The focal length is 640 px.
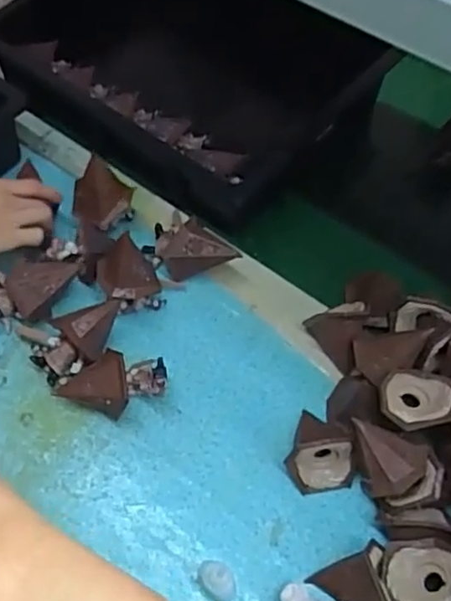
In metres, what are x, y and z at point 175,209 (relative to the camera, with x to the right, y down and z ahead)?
(-0.063, -0.104, 0.753)

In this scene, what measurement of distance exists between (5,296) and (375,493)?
40.0cm

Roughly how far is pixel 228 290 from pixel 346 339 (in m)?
0.14

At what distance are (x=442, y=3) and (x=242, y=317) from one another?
36.1 centimetres

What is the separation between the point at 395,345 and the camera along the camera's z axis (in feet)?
2.01

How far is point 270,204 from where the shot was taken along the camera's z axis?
2.372 ft

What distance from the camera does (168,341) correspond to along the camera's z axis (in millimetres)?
662

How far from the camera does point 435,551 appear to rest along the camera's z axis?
0.53 m

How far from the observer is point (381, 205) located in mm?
908

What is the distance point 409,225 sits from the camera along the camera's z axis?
2.983 ft

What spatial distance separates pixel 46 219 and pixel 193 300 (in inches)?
6.97

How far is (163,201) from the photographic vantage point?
76.8 centimetres

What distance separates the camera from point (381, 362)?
24.35 inches

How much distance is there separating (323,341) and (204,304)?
129 mm

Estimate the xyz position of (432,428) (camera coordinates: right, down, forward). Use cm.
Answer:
(17.1, 11.1, 57.0)

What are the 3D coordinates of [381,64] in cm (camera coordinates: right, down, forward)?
(17.2, -26.8, 78.1)

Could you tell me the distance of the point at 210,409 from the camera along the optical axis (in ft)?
2.06
